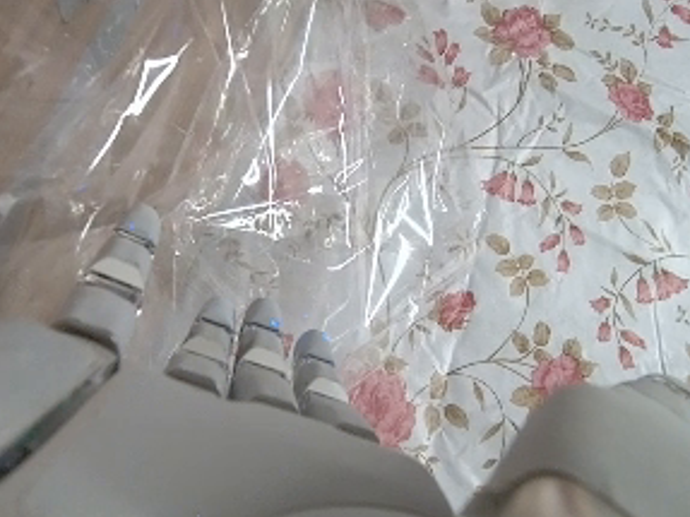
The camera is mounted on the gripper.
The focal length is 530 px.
1. Depth of the point at (462, 92) from the viewer, in cm?
54.0 centimeters
2. Assess if the point at (20, 280) is at a larger distance from the camera than the point at (621, 220).
no
3. What's the camera's distance to the point at (429, 458), in cm?
47.2 centimeters
4. depth of the point at (385, 385)
(in cm)
48.0 centimeters
5. Estimate depth: the point at (342, 287). (in cm)
49.1 centimeters
6. distance from camera to the point at (412, 150), in cm?
52.7 centimeters
